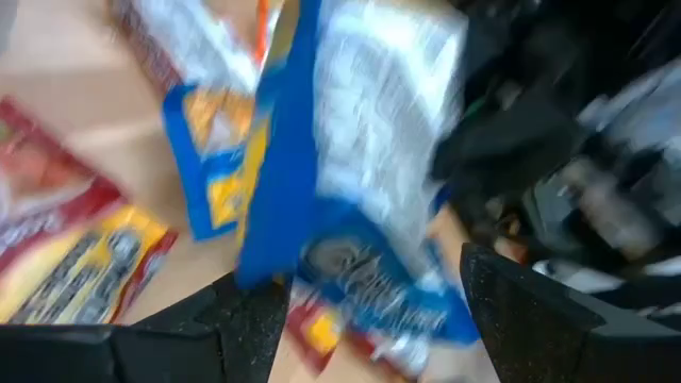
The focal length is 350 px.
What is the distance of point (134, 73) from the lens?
27.4cm

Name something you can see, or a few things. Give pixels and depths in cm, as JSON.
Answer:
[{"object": "packet", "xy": [351, 182], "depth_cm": 8.6}]

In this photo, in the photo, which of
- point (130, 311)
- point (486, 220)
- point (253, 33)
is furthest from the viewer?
point (486, 220)

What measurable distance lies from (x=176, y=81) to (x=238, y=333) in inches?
10.80

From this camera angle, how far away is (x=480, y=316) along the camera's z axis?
93 mm

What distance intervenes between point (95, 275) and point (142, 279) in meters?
0.031

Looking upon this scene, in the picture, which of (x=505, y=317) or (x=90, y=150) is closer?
(x=505, y=317)

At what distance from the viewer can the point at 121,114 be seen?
0.832 feet

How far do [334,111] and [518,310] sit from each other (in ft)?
0.202

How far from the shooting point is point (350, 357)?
330 millimetres

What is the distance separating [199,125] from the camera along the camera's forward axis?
9.76 inches

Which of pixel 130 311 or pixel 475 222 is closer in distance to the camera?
pixel 130 311

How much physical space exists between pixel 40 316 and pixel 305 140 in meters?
0.163

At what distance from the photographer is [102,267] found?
181 mm

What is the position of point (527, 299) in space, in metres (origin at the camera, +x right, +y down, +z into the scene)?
(0.039, 0.022, 0.072)

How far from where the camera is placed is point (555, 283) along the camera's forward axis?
3.00 inches

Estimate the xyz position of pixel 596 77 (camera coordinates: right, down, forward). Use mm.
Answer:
(119, -56, 161)

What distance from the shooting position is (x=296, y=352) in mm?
286
